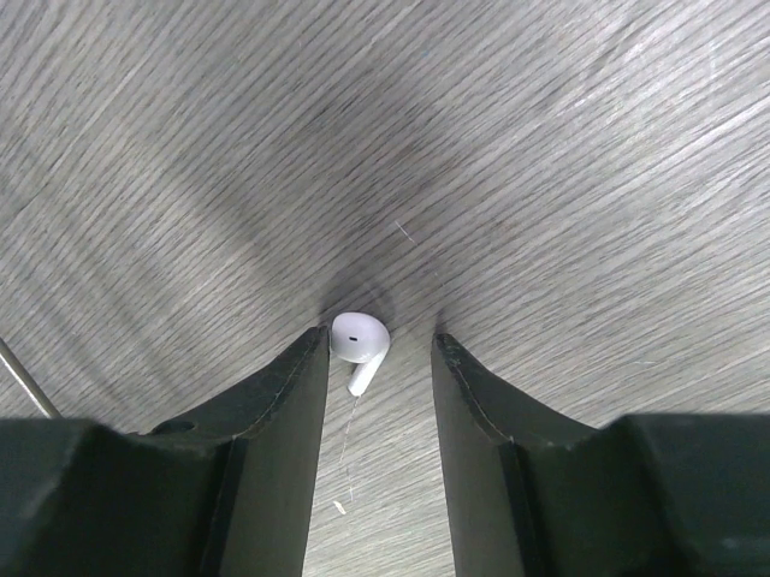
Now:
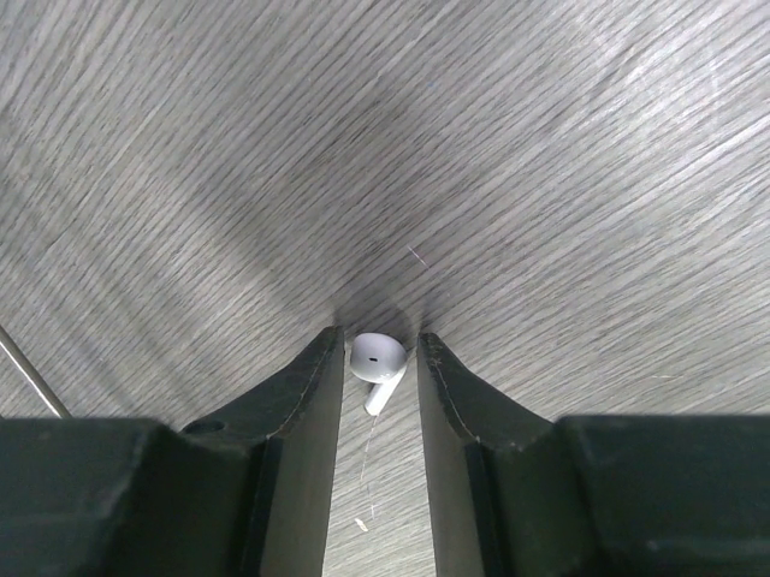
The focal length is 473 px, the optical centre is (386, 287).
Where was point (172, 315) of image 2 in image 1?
[150, 288]
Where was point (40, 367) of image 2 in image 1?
[8, 339]
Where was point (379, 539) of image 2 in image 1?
[357, 521]
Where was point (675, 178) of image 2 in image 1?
[668, 161]
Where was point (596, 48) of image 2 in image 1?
[596, 23]
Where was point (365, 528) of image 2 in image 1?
[343, 510]
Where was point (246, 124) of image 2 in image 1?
[232, 88]
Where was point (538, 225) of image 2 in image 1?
[529, 205]
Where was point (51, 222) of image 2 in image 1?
[21, 186]
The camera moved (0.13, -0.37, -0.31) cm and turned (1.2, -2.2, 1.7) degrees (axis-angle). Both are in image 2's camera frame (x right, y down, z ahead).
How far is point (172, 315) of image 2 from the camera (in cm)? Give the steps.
Same point in image 1: (150, 288)
Lens distortion: small
Without the rotation = (150, 288) rotated by (-1.2, 2.2, -1.7) degrees = (172, 304)
Disparity in y = 304 - 315 = -11 px
Pixels from centre = 304 - 287 = 17 px
Depth = (focal length × move down - pixels from centre × move ahead) / disparity = (473 × (-0.37) - 17 × (-0.31)) / (-11) = (-175.01 - (-5.27)) / (-11) = -169.74 / (-11) = 15.4 cm
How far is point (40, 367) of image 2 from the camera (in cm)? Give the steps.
Same point in image 1: (8, 339)
Lens distortion: small
Without the rotation = (8, 339) rotated by (-1.2, 2.2, -1.7) degrees = (38, 358)
Disparity in y = 358 - 367 = -9 px, too small to triangulate
Depth ≈ 17.8 cm
